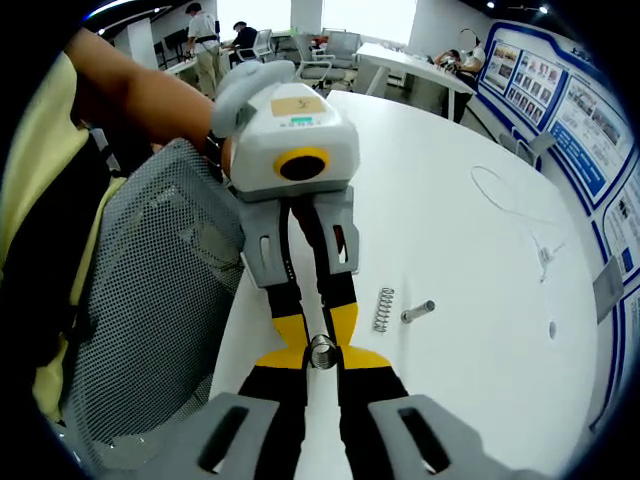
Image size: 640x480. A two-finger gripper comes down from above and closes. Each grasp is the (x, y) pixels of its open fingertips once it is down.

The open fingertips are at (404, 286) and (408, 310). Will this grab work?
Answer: No

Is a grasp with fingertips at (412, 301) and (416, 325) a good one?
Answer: Yes

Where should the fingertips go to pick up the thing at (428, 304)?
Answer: [[397, 313], [434, 311]]

